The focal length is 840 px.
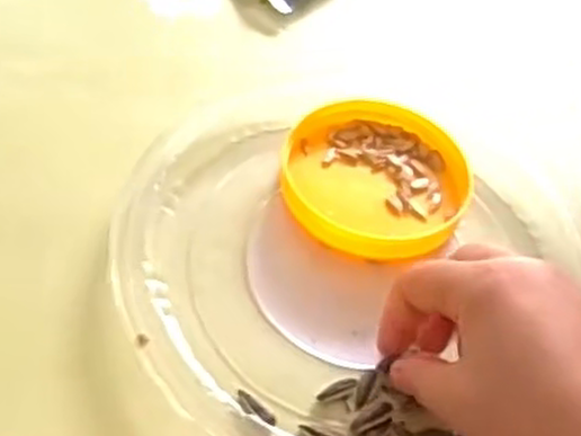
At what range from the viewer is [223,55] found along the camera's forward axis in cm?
52.3

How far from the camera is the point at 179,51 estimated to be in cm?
52.2

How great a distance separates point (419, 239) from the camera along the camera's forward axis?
43.8 cm

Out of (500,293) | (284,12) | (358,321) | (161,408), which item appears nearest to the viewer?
(500,293)

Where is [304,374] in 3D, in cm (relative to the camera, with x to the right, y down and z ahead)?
(0.6, 6.9, 39.2)

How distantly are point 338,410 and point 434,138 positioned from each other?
0.167m

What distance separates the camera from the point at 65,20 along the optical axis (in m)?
0.519

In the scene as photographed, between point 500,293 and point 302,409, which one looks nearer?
point 500,293

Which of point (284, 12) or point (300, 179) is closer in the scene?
point (300, 179)

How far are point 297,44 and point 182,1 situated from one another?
3.19 inches

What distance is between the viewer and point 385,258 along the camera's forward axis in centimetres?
43.4

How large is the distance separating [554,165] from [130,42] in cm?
26.7

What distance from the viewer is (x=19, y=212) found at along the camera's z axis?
42.3 cm

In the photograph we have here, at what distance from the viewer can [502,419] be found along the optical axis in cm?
31.4

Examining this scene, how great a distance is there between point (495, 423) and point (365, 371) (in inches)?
3.49

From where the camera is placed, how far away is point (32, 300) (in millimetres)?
396

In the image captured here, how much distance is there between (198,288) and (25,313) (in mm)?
81

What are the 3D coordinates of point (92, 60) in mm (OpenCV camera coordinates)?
(-122, -97, 508)

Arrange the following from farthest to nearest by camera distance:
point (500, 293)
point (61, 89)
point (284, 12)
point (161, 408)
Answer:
point (284, 12)
point (61, 89)
point (161, 408)
point (500, 293)

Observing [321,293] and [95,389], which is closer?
[95,389]

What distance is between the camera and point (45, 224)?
1.379ft

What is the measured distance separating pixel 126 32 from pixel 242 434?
27.2cm

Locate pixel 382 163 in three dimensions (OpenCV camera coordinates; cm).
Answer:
(5.0, -3.0, 46.3)
